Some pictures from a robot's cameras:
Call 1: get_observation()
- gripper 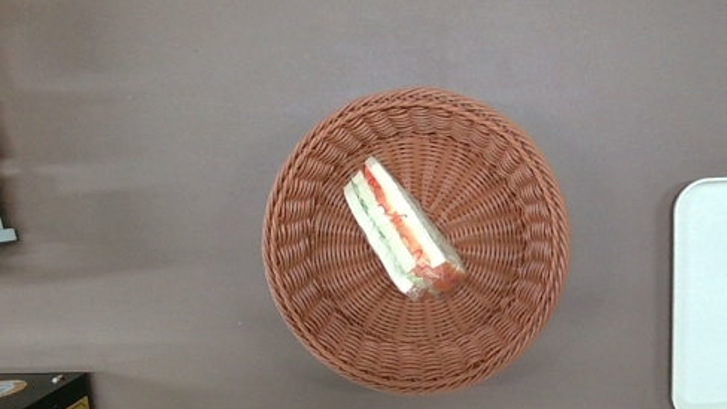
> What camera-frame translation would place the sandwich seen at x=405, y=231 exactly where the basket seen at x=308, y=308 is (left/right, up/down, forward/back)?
0.102 metres left, 0.070 metres down and 0.084 metres forward
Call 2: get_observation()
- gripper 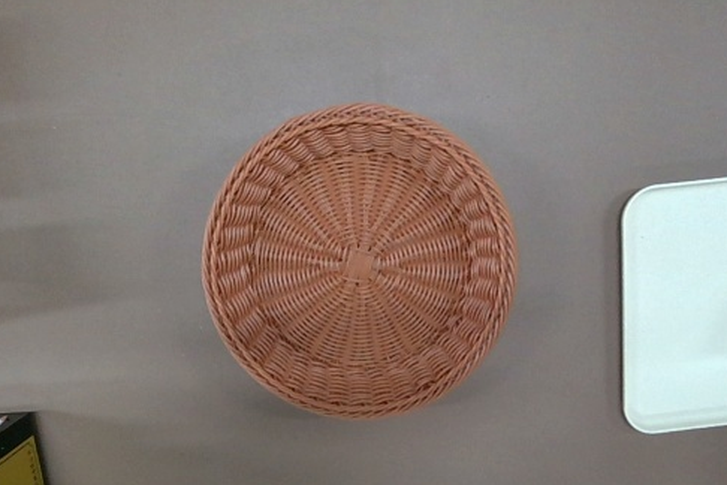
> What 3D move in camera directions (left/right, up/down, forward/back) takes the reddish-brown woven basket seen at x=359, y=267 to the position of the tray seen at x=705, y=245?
0.354 metres right, 0.025 metres up and 0.011 metres forward
